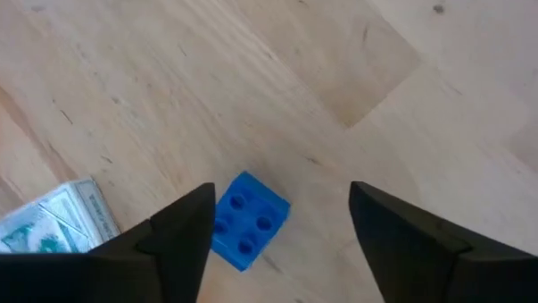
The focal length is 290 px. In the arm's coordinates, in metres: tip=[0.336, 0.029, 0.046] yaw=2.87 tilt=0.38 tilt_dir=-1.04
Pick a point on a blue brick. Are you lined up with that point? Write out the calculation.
Blue brick: pixel (248, 218)
Spot straight below the gripper: (296, 171)
Error right in the image ≈ -0.018 m
Error up in the image ≈ -0.018 m
Image right, in the arm's axes = (cos(yaw), sin(yaw)) = (cos(2.87), sin(2.87)) = (-0.963, 0.268)
Image up, in the arm's axes = (-sin(yaw), cos(yaw)) = (-0.268, -0.963)
Move = error right · image right + error up · image up = -0.018 · (-0.963, 0.268) + (-0.018) · (-0.268, -0.963) = (0.022, 0.013) m
Goal = tip + move = (0.336, 0.029) + (0.022, 0.013) = (0.358, 0.042) m
Distance to move = √(0.022² + 0.013²) = 0.026 m
Lined up (within 0.02 m)? 0.026 ≥ 0.02, so no
